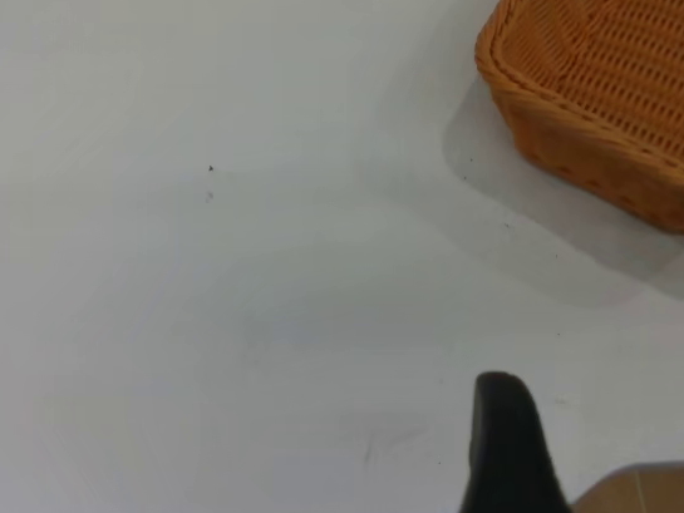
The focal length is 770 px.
Estimate the camera's range to the spot at (369, 195).
A: 49.0 cm B: 22.6 cm

A

Distance of the spot at (620, 251) from the lens?
A: 83.0 cm B: 46.6 cm

B

need distance the spot at (572, 126) to the spot at (515, 312)
A: 2.5 cm B: 7.0 cm C: 4.2 cm D: 11.6 cm

D

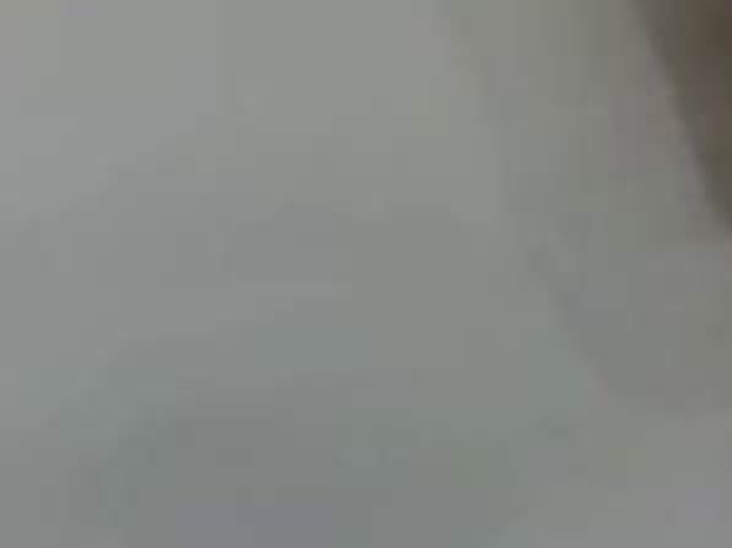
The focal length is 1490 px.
Estimate the camera's range to the spot at (241, 15).
A: 52.9 cm B: 146.0 cm C: 87.9 cm D: 242.4 cm

A

Distance of the spot at (512, 321) from the lens?
A: 46.9 cm B: 22.3 cm

A

need distance the spot at (691, 495) to the spot at (82, 390)
A: 28.1 cm B: 63.2 cm C: 42.1 cm D: 18.7 cm

D

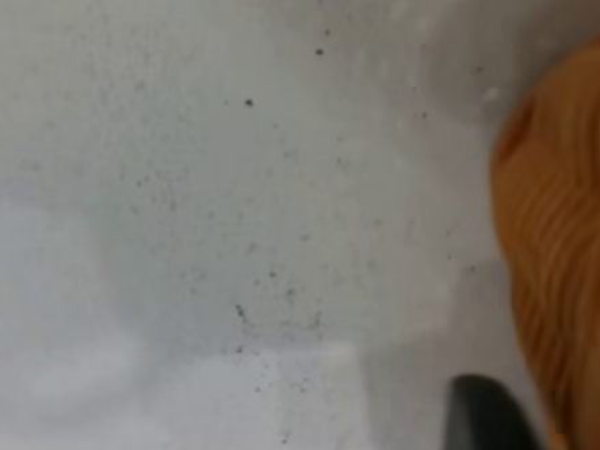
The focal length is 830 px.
Estimate the camera's range to the spot at (148, 380).
A: 11.6 cm B: 17.5 cm

B

Distance of the spot at (167, 210) from the lens?
A: 27.1 cm B: 16.1 cm C: 77.2 cm D: 45.8 cm

B

need distance the spot at (359, 324) to the spot at (371, 260)

1.6 cm

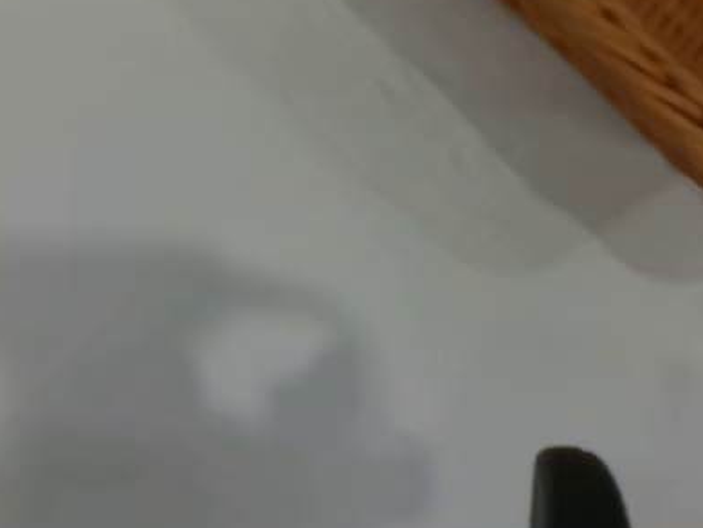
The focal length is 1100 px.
Estimate the camera's range to the spot at (310, 435).
A: 17.0 cm B: 34.9 cm

B

Distance of the spot at (559, 256) from the lens?
A: 37.0 cm B: 17.2 cm C: 171.1 cm D: 79.5 cm

A

need distance the spot at (280, 224) to the spot at (67, 188)
A: 11.7 cm B: 6.5 cm

B

